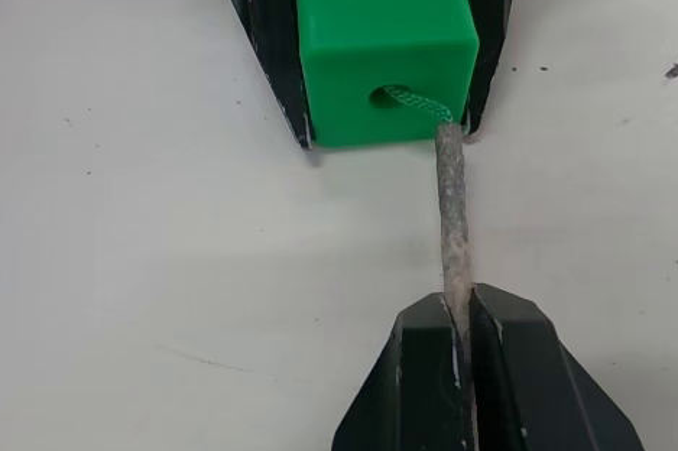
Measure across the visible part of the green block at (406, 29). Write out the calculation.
Actual size ≈ 2.7 cm
Endpoints: (300, 36), (473, 26)
Size in pixels = √((473 − 300)² + (36 − 26)²) = 173 px
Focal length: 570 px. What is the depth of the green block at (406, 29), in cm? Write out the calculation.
Distance from the camera = focal length × actual size ÷ size in pixels = 570 × 2.7 ÷ 173 = 8.9 cm
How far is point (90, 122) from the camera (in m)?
0.116
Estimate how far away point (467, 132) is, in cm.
11.2
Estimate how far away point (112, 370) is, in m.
0.098
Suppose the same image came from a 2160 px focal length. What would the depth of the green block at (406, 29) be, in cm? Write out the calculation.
Distance from the camera = focal length × actual size ÷ size in pixels = 2160 × 2.7 ÷ 173 = 33.7 cm
